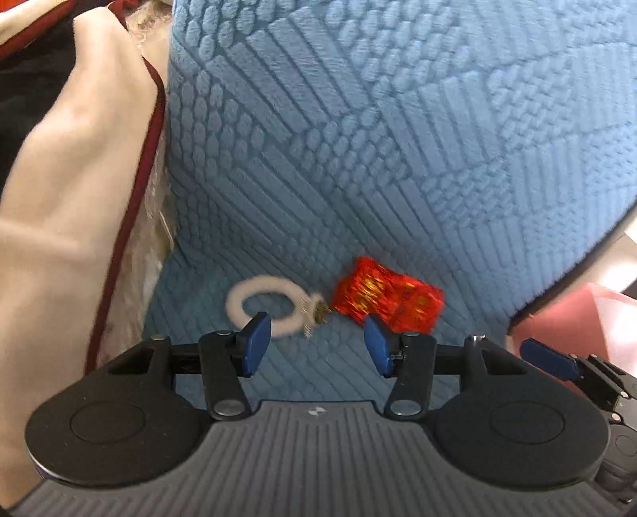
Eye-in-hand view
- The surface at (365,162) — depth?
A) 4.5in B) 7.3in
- B) 7.3in
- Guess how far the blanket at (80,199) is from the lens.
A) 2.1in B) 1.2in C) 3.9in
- C) 3.9in
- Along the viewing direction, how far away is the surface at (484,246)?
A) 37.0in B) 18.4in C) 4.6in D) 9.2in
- D) 9.2in
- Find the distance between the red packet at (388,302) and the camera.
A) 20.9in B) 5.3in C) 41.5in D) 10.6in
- D) 10.6in
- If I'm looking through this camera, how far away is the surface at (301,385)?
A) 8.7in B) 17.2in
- A) 8.7in
